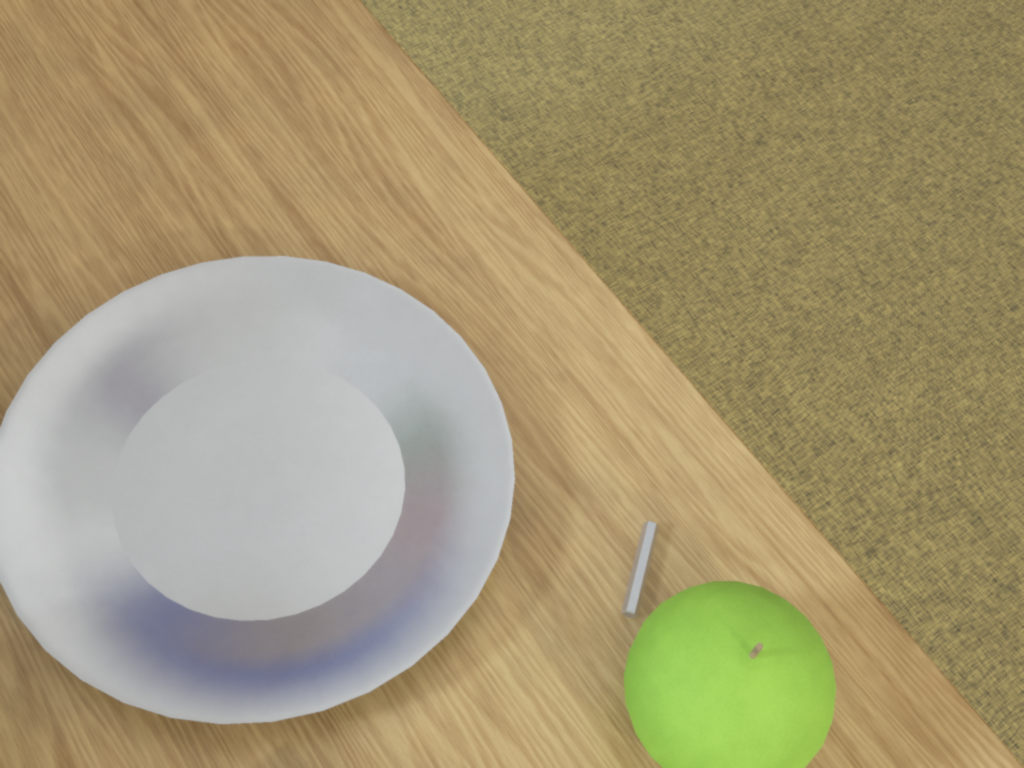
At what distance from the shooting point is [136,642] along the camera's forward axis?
1.592 feet

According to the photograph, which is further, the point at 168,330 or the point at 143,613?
the point at 168,330

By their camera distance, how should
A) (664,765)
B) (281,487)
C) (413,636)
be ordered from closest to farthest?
(664,765)
(413,636)
(281,487)

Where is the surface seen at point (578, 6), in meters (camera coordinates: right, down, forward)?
(0.086, -0.490, 1.605)

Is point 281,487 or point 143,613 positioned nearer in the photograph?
point 143,613

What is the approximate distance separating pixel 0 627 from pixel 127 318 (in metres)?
0.14

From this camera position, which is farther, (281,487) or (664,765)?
(281,487)

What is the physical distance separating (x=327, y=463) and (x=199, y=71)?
247 mm

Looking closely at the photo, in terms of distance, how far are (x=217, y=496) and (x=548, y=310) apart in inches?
7.08

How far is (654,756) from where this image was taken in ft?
1.51

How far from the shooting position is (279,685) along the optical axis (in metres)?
0.48

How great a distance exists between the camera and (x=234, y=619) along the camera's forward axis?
50.2cm

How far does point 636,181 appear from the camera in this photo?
146.2 cm

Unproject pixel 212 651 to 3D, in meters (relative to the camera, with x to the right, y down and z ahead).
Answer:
(-0.118, 0.106, 0.489)

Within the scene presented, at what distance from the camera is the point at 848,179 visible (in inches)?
58.72

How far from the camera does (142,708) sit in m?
0.46

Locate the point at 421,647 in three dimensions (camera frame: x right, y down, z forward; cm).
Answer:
(-3.6, 10.4, 48.5)

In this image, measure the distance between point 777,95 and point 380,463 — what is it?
3.785ft

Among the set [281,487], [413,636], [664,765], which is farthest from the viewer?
[281,487]

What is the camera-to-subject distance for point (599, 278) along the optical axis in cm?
61.0

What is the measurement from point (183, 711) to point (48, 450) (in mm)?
133

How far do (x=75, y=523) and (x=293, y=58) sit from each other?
28.8cm

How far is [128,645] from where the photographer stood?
1.585 ft
